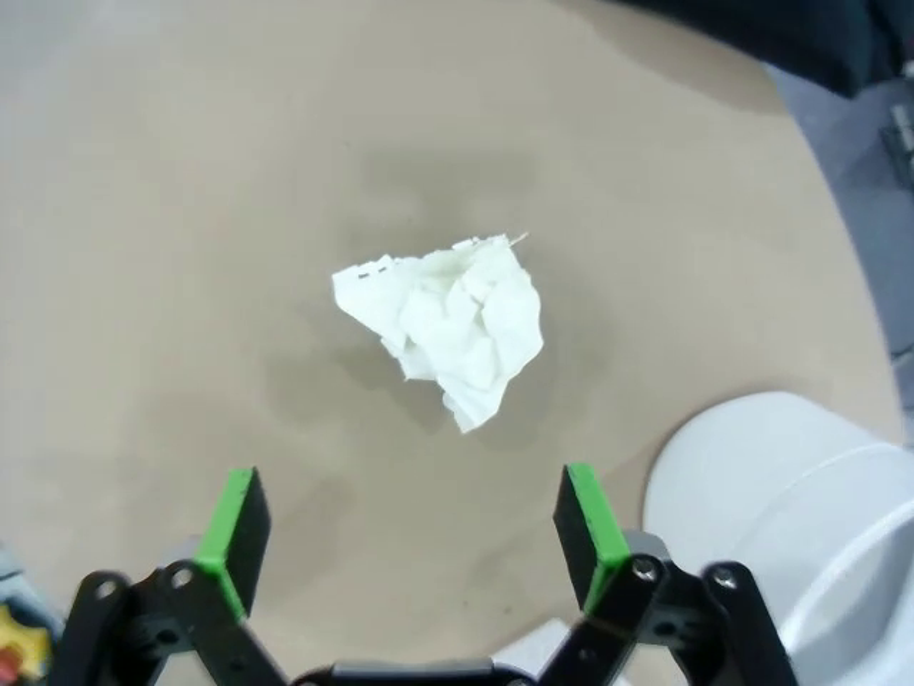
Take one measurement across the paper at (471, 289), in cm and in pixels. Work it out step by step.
Actual size ≈ 6.7 cm
Opposite edges: (398, 359), (511, 252)
Size in the image = √((511 − 398)² + (359 − 252)²) = 156 px
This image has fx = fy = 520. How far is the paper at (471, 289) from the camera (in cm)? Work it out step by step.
Depth = focal length × actual size ÷ size in the image = 520 × 6.7 ÷ 156 = 22.3 cm
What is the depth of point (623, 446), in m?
0.263
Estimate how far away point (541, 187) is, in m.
0.229
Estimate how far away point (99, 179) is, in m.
0.211
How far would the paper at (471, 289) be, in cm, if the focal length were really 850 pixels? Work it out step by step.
Depth = focal length × actual size ÷ size in the image = 850 × 6.7 ÷ 156 = 36.5 cm
